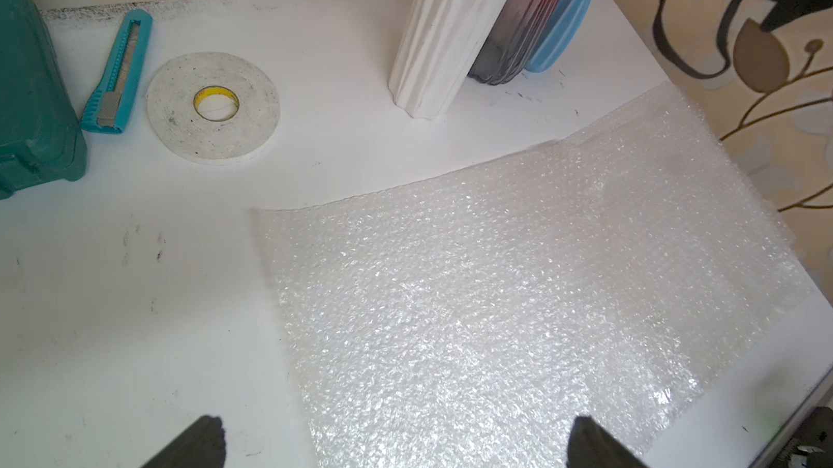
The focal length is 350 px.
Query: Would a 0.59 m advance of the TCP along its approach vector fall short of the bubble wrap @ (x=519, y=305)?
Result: nope
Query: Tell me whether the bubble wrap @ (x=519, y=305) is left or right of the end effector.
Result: right
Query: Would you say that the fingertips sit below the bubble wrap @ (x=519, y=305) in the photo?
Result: yep
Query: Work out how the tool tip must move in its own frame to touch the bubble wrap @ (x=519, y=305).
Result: 0.131 m to the right, then 0.138 m down, then 0.234 m forward
